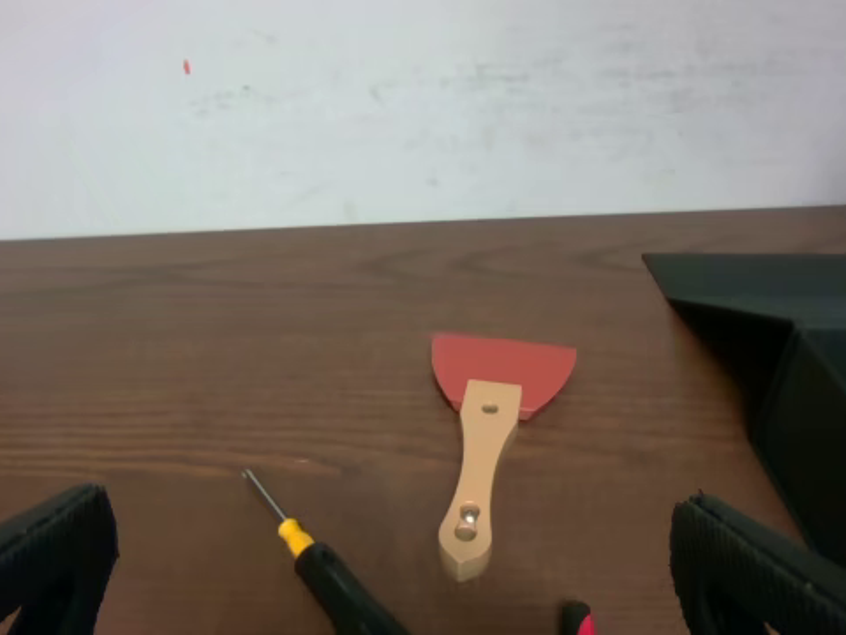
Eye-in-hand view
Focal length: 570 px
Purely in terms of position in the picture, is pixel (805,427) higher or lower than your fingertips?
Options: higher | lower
higher
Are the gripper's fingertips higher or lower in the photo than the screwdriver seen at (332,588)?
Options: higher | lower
higher
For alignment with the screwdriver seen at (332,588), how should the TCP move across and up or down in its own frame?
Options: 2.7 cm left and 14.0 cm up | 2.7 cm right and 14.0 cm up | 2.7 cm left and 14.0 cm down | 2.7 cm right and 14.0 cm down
2.7 cm left and 14.0 cm down
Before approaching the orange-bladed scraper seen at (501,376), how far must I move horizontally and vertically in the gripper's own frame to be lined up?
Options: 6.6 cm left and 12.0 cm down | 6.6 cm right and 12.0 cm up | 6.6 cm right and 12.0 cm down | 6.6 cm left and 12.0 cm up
6.6 cm right and 12.0 cm down
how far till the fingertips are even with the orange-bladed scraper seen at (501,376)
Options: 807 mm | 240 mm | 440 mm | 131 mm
240 mm
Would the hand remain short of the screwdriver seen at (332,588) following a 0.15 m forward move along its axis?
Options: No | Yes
No
